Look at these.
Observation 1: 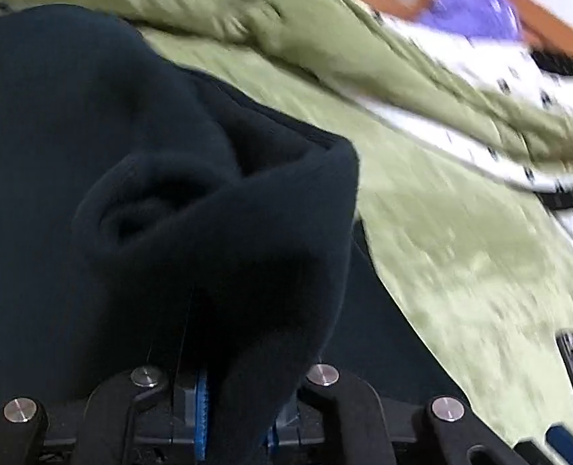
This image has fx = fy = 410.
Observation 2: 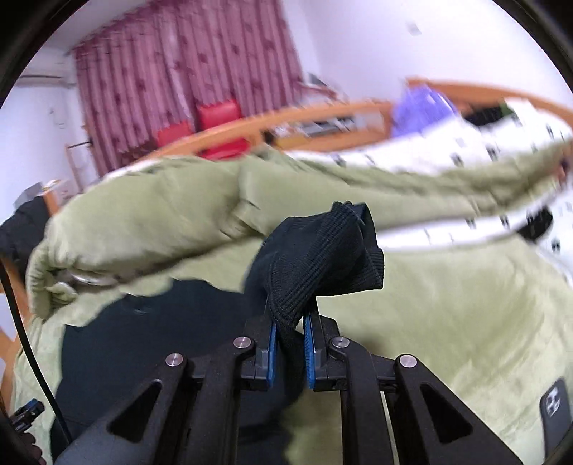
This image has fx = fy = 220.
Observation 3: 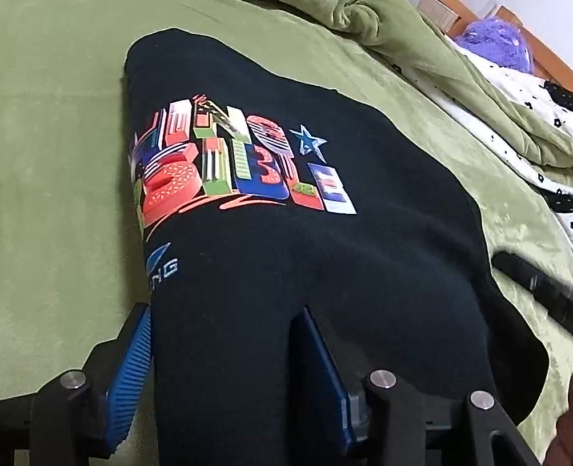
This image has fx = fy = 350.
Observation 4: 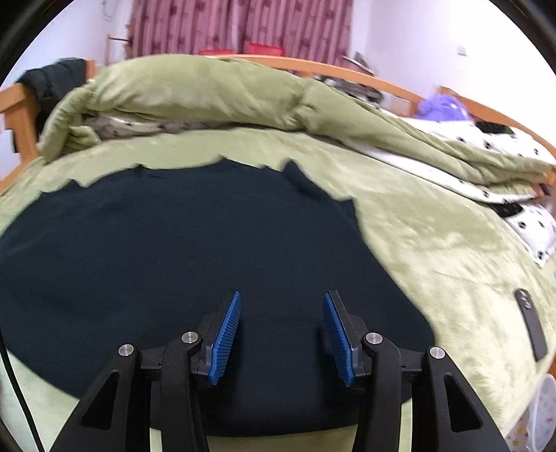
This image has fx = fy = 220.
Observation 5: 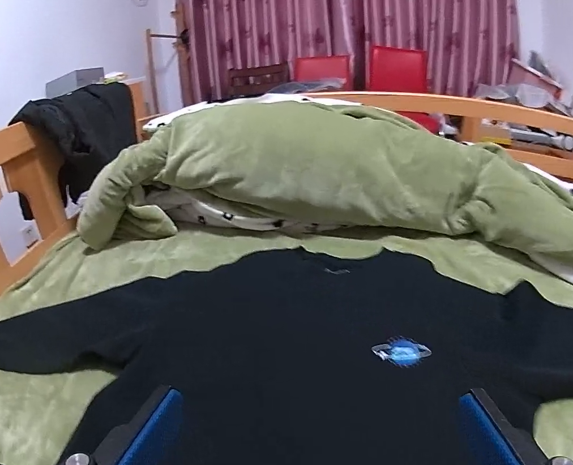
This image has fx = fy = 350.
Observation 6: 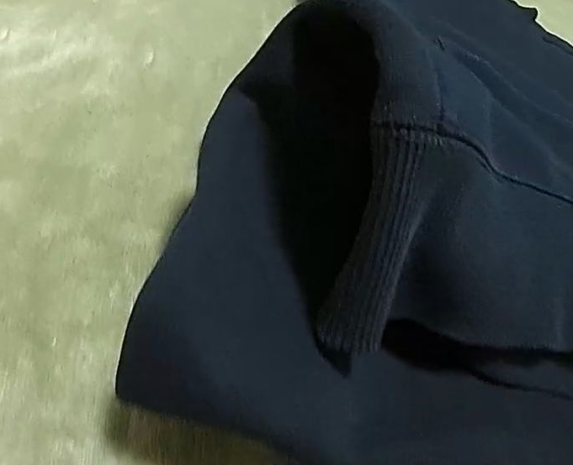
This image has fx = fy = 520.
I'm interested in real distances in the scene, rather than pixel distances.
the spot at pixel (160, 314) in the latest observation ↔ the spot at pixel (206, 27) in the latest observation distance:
19.3 cm
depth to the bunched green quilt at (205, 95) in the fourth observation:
48.8 cm
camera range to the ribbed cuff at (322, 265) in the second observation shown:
10.4 cm
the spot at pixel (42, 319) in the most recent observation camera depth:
14.1 cm
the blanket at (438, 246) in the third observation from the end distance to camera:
26.3 cm
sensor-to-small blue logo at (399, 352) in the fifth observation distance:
40.1 cm
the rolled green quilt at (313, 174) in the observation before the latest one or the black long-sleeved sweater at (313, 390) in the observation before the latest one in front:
the black long-sleeved sweater
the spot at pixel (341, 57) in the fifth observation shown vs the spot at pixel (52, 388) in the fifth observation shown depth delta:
159.5 cm
